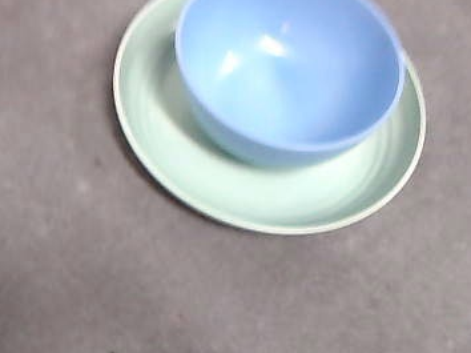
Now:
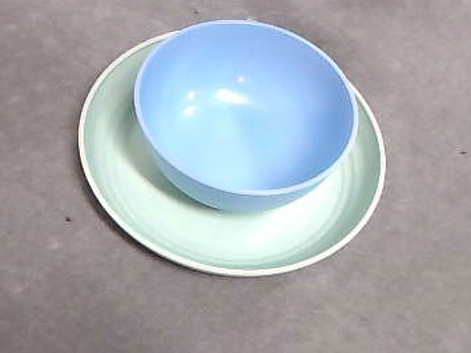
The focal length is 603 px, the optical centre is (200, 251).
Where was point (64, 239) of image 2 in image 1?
[93, 182]
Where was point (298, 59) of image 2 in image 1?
[346, 13]
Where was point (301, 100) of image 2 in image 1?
[344, 57]
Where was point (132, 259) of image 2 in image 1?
[160, 208]
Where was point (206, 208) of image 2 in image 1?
[240, 161]
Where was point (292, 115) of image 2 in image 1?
[333, 72]
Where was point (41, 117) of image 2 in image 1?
[75, 55]
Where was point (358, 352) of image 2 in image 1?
[381, 319]
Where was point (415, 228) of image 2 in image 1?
[449, 199]
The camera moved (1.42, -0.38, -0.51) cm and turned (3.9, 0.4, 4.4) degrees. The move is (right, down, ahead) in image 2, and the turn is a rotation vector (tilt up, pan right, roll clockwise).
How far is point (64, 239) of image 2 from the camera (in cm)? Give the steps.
In image 1: (93, 182)
Lens distortion: small
With the camera's turn undone = (93, 182) rotated by (-3.9, -0.4, -4.4) degrees = (86, 232)
Parallax in x = 86 - 64 = 22 px
Pixels from centre = 86 - 200 = -114 px
Depth = (focal length × move right - pixels from centre × move ahead) / parallax = (603 × 1.42 - (-114) × (-0.51)) / 22 = (856.26 - 58.14) / 22 = 798.12 / 22 = 36.3 cm
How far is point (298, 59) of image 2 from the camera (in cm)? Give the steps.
In image 1: (346, 13)
Lens distortion: small
With the camera's turn undone = (346, 13) rotated by (-3.9, -0.4, -4.4) degrees = (321, 50)
Parallax in x = 321 - 298 = 23 px
Pixels from centre = 321 - 200 = 121 px
Depth = (focal length × move right - pixels from centre × move ahead) / parallax = (603 × 1.42 - 121 × (-0.51)) / 23 = (856.26 - (-61.71)) / 23 = 917.97 / 23 = 39.9 cm
